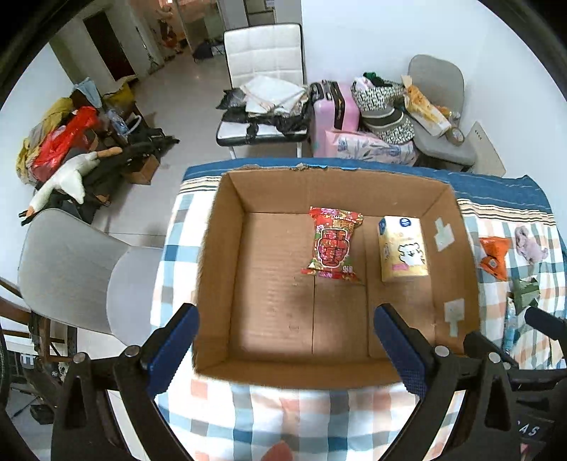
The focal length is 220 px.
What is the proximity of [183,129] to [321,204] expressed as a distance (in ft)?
5.992

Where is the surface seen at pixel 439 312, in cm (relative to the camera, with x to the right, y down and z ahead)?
(23.3, 10.8, 25.9)

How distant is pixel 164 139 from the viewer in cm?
135.5

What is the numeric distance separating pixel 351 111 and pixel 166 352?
3.508 feet

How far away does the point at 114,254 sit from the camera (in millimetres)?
665

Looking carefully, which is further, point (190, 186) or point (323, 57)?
point (323, 57)

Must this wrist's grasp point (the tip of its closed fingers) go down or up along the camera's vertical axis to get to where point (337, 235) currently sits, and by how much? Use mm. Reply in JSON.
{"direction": "up", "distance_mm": 43}

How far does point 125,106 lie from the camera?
126.9cm

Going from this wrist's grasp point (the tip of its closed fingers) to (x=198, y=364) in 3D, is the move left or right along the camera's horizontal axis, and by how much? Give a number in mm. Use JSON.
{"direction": "left", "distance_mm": 88}

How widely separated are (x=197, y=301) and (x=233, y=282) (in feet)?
0.345

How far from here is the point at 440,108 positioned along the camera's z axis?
2.570 feet

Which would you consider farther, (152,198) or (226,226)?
(152,198)

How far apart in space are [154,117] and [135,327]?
2176 millimetres

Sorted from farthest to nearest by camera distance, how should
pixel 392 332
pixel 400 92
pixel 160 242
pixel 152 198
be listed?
1. pixel 152 198
2. pixel 160 242
3. pixel 400 92
4. pixel 392 332

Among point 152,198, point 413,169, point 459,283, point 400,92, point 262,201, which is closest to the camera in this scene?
point 459,283

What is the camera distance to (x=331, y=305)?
0.296m

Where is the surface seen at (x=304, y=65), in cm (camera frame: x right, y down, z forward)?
(9.7, -91.7, 85.8)

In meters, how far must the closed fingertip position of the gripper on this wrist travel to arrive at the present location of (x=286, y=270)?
0.189

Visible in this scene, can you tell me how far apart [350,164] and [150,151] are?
153.5 centimetres

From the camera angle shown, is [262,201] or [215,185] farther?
[215,185]

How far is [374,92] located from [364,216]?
2.487 ft

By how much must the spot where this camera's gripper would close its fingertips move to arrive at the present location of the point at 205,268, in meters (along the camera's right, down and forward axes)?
(-0.089, -0.005, 0.099)

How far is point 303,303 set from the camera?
0.982ft

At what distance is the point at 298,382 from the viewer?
18.3 centimetres

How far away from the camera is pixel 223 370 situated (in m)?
0.206

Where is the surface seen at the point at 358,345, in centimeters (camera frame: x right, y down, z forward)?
(10.2, 14.6, 26.9)

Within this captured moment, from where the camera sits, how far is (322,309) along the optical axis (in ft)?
0.967
